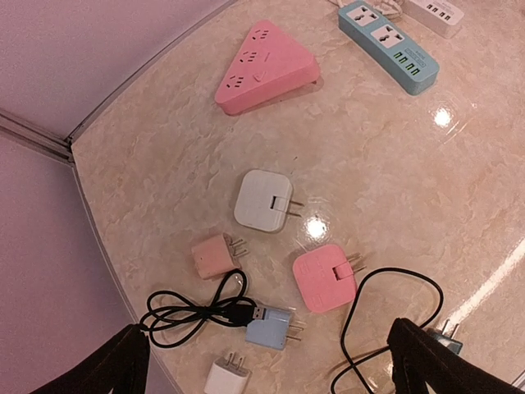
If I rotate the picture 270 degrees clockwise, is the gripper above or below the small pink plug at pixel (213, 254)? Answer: above
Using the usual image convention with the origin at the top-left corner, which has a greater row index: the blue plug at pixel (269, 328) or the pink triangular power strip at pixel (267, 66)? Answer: the blue plug
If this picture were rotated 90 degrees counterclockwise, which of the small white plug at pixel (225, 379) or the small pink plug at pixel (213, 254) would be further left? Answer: the small pink plug
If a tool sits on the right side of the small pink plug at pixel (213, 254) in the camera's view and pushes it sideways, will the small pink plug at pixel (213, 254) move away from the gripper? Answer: yes
